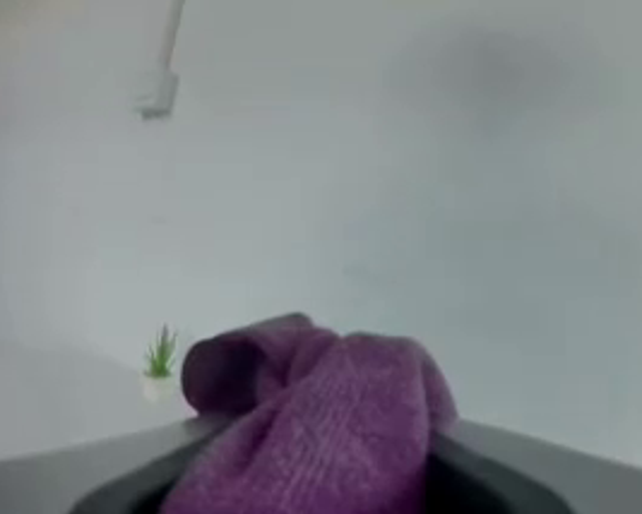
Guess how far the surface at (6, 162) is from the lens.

934 millimeters

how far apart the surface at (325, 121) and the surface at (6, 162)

1087 millimeters

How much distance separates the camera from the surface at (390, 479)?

68 millimeters

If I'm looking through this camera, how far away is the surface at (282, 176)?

600 millimeters

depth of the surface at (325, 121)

574 millimeters

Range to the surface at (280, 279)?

599 millimeters

